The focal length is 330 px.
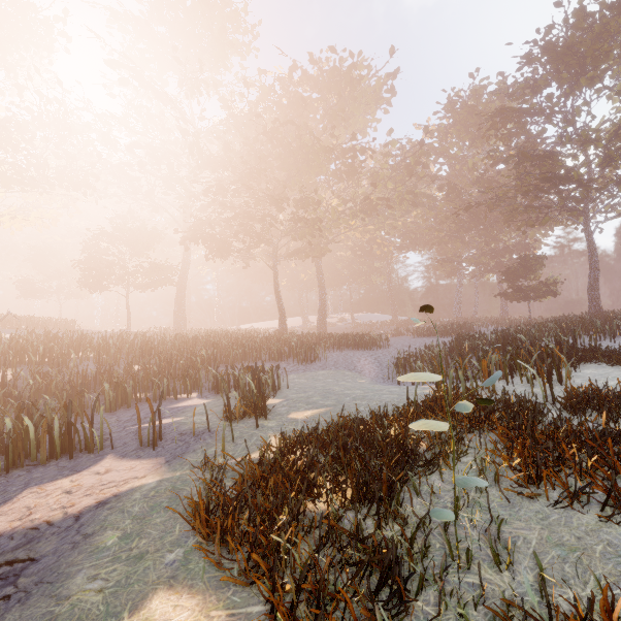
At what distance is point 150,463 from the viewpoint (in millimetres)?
6197

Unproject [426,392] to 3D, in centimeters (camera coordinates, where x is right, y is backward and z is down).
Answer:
(348, -1002, 245)

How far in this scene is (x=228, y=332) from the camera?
32714 millimetres

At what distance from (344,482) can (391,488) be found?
69 centimetres

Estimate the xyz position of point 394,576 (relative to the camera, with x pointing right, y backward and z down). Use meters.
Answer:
(0.68, -2.74, 2.16)

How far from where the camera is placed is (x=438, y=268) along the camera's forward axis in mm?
58288

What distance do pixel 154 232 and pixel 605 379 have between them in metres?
41.7

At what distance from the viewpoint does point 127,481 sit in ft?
18.0

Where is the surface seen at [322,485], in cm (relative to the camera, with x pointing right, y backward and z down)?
(15, -450, 235)

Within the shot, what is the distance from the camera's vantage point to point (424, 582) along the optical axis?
2.96 metres

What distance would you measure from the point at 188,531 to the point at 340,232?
140 ft

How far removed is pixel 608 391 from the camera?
289 inches

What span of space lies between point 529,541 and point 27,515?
20.8ft

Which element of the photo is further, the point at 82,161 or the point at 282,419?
the point at 82,161

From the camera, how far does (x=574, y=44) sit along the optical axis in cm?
2484

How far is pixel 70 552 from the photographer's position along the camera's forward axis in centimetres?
371

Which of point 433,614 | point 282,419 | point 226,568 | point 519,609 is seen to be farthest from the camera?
point 282,419

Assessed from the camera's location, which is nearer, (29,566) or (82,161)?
(29,566)

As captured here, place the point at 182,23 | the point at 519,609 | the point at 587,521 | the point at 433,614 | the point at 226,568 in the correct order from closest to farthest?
1. the point at 519,609
2. the point at 433,614
3. the point at 226,568
4. the point at 587,521
5. the point at 182,23

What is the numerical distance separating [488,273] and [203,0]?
50.4 metres

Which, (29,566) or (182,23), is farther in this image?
(182,23)

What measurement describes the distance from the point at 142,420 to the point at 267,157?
28073 mm

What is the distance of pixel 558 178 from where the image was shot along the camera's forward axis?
957 inches
